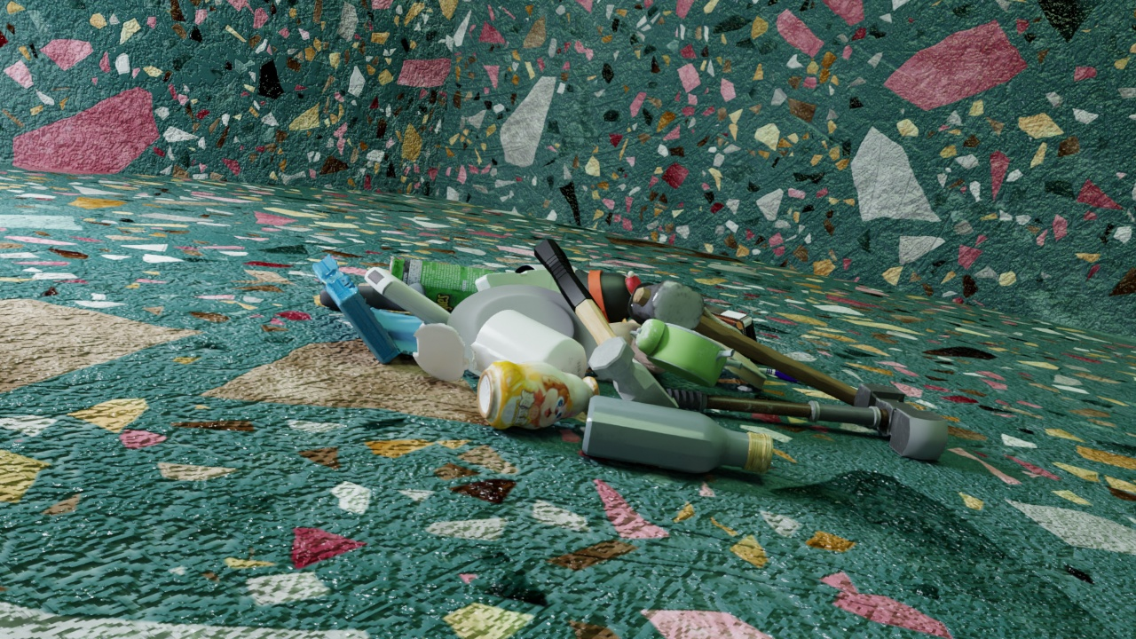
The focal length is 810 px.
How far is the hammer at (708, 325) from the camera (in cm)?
96.9
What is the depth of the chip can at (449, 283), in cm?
121.5
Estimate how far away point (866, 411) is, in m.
0.871
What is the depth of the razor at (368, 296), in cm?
112.8
